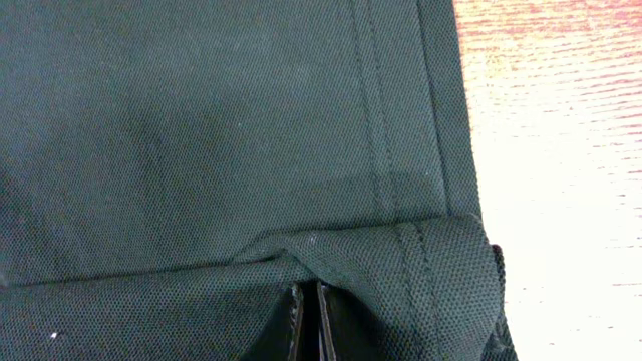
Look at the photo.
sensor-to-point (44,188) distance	10.4 cm
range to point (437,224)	8.3 cm
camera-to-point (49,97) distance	10.5 cm
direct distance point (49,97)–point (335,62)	9.3 cm
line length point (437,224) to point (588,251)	5.2 cm
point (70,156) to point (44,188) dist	1.3 cm
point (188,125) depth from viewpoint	10.3 cm
